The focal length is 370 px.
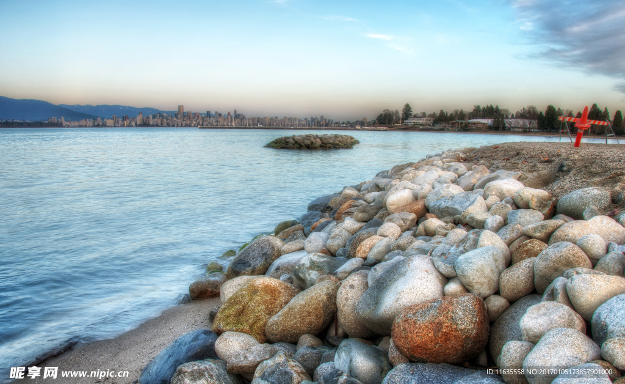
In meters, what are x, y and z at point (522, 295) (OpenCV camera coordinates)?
(1.62, 0.79, 2.82)

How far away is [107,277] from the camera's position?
606 cm

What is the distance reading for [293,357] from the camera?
3.10m

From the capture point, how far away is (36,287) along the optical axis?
18.5 feet

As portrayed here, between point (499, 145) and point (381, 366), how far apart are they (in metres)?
12.2

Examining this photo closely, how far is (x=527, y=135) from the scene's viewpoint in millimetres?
47031

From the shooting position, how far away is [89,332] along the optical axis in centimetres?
434

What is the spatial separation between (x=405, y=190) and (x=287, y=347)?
405 centimetres

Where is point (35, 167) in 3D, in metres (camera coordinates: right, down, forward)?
(-15.27, -1.33, 20.11)

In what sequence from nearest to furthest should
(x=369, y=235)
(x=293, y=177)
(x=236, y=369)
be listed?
1. (x=236, y=369)
2. (x=369, y=235)
3. (x=293, y=177)

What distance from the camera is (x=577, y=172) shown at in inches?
223

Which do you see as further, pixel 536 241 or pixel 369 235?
pixel 369 235

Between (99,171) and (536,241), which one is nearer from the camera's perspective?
(536,241)

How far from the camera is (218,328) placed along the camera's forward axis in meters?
3.87

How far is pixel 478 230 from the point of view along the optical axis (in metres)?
3.69

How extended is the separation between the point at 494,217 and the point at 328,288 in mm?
2031

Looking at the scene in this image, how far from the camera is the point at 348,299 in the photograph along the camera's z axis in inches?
137

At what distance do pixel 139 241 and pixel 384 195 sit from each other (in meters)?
5.34

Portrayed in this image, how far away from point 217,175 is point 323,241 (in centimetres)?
1409

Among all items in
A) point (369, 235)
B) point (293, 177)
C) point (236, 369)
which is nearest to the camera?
point (236, 369)

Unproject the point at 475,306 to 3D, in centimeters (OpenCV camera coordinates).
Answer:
(116, 81, 259)

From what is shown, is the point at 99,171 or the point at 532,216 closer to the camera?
the point at 532,216

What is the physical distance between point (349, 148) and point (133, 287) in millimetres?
40394
